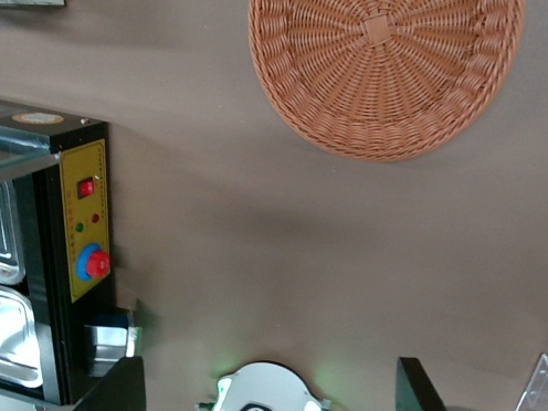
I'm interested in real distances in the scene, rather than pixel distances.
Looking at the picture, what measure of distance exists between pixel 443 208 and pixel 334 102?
204mm

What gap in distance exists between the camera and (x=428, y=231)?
582 millimetres

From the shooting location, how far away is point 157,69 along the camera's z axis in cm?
60.8

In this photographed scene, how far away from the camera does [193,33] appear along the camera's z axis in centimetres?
57.7

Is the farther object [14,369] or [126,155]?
[14,369]

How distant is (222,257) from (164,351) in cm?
24.8

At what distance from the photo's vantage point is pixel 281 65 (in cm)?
53.5

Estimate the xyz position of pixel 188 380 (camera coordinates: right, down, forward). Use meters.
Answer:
(-0.161, 0.331, 0.805)

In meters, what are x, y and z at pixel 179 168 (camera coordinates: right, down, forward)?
(-0.139, -0.054, 0.652)

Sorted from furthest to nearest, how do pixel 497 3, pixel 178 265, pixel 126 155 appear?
pixel 178 265 > pixel 126 155 > pixel 497 3

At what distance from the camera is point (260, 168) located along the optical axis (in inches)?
24.31

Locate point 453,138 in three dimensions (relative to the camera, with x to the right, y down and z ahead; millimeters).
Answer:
(207, -77, 483)

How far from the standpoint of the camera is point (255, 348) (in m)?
0.74

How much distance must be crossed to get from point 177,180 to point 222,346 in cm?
30.5

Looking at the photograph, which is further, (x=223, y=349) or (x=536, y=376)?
(x=223, y=349)

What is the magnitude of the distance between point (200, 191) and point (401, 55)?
0.34 metres

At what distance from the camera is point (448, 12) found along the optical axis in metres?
0.48

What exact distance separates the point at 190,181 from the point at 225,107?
12.7 cm

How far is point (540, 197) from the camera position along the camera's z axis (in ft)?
1.73

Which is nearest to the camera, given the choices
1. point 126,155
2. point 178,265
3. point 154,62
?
point 154,62

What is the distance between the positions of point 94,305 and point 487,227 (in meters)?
0.62

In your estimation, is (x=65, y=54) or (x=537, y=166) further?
(x=65, y=54)

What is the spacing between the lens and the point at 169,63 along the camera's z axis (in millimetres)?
600
